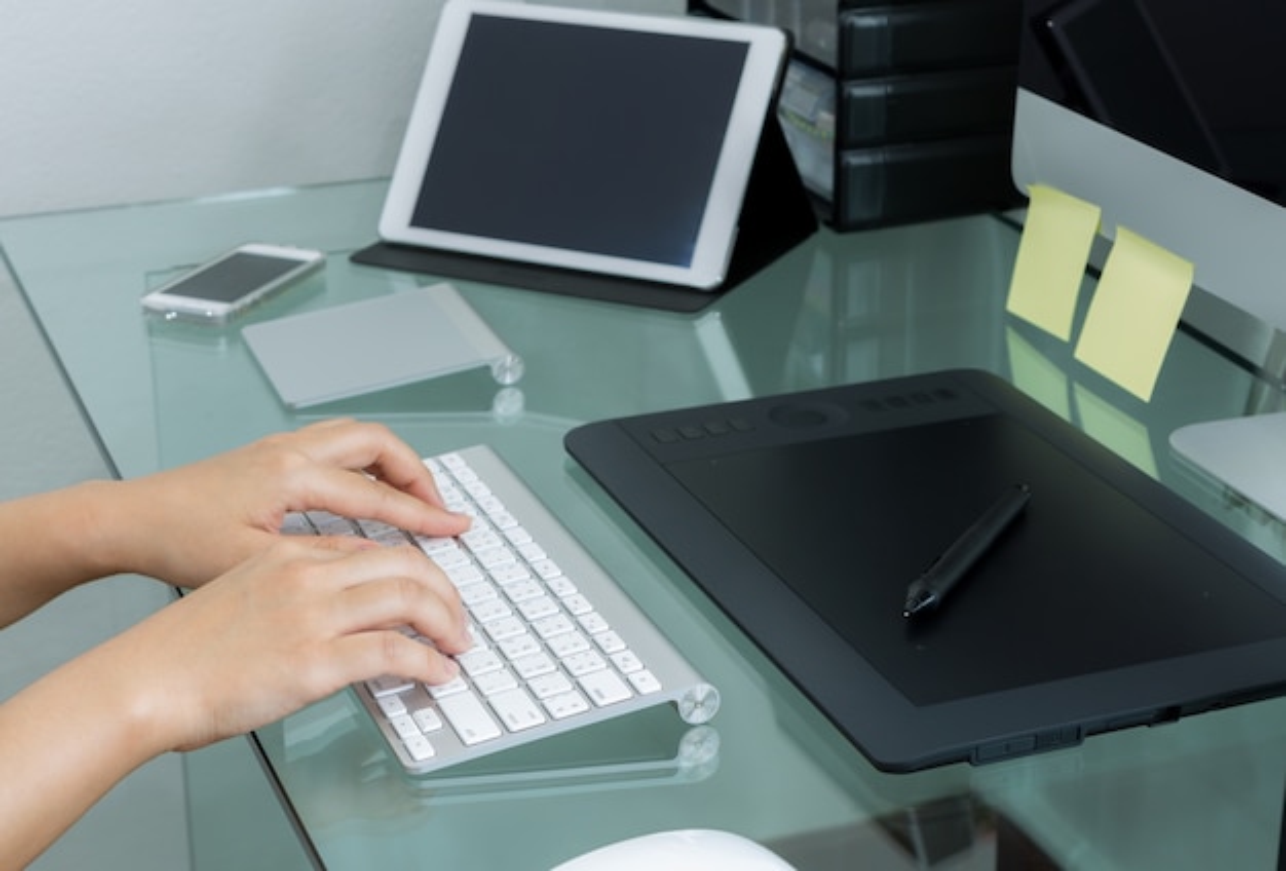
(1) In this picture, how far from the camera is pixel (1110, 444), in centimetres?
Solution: Roughly 139.5 centimetres
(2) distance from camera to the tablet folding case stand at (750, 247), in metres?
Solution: Roughly 1.619 metres
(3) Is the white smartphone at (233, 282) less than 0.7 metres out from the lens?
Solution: No
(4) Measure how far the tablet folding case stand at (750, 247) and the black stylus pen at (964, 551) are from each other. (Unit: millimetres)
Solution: Roughly 411 millimetres
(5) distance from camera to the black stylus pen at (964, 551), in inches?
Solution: Roughly 49.2 inches
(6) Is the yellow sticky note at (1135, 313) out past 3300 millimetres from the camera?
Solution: No
